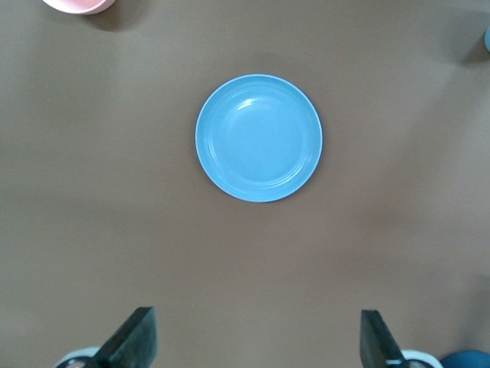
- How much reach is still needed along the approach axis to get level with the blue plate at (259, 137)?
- 41.0 cm
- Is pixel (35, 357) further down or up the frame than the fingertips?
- down
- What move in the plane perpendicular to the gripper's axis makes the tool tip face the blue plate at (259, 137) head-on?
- 2.6 cm to the left / 10.0 cm up
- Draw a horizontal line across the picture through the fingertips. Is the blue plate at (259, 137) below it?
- no
